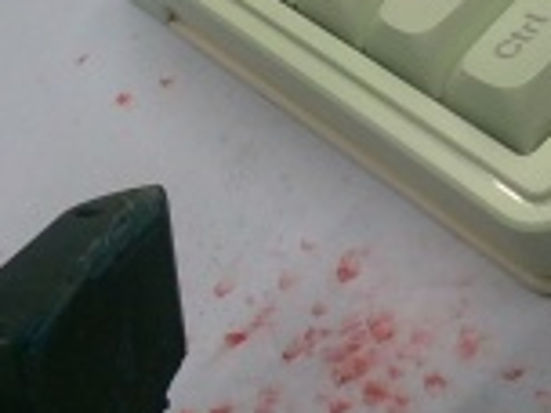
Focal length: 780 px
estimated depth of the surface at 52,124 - 21 centimeters.
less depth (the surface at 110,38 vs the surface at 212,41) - The surface at 212,41.
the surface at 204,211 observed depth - 17 centimeters.
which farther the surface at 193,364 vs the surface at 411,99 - The surface at 193,364.
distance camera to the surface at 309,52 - 14 centimeters.
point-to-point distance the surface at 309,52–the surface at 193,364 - 6 centimeters.
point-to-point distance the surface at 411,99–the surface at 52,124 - 11 centimeters.
